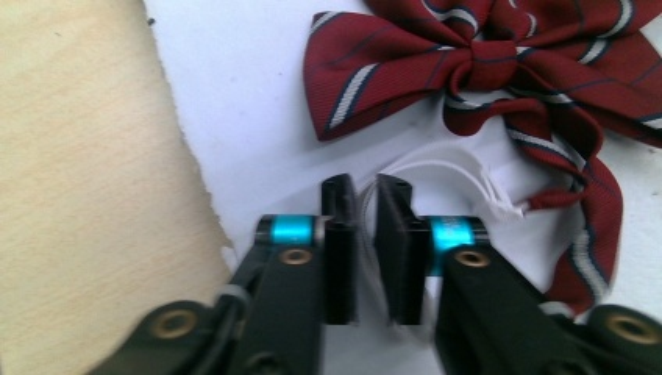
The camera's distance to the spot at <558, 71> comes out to 11.2 cm.
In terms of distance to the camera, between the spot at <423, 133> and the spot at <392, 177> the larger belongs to the spot at <423, 133>.
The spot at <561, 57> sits 11.4 cm from the camera.
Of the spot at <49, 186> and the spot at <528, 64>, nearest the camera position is the spot at <528, 64>.
